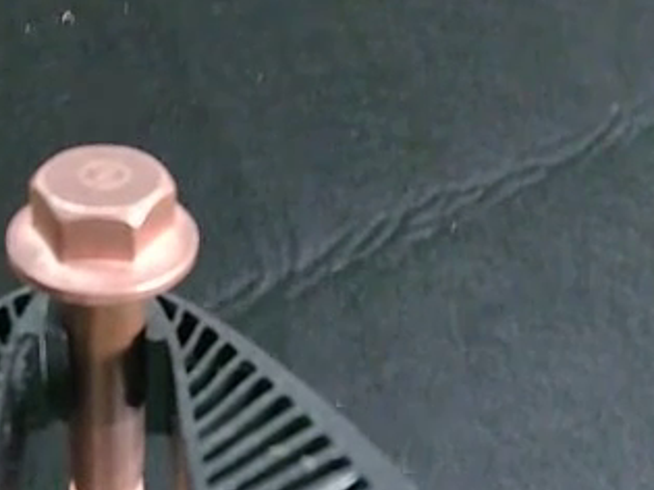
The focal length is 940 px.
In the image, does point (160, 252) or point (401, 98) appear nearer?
point (160, 252)

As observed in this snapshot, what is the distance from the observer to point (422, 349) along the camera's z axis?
1.209ft

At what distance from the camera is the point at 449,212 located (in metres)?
0.40

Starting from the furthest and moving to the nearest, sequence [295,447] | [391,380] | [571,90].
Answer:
[571,90], [391,380], [295,447]

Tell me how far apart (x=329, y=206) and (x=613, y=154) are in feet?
0.50

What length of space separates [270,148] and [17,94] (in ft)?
0.33

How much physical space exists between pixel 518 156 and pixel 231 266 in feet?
0.49

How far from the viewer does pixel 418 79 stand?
41.4 centimetres

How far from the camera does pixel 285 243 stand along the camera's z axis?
0.36 metres

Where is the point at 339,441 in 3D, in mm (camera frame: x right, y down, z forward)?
(1, 19, 96)

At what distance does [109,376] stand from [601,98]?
389 millimetres

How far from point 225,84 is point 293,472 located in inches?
11.44

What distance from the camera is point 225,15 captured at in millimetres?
378

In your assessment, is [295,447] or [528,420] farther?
[528,420]

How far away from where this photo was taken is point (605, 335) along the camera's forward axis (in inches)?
16.09

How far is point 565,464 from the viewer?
37.7 cm

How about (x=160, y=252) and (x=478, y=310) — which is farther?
(x=478, y=310)

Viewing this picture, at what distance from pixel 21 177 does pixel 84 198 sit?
230mm

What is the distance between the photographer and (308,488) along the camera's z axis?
0.296 ft

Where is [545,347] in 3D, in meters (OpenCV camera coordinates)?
(0.084, 0.039, 0.394)

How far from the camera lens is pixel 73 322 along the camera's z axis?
106 mm

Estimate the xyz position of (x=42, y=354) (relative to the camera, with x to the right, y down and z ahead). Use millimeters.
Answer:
(-32, 13, 106)

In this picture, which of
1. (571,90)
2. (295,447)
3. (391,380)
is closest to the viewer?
(295,447)
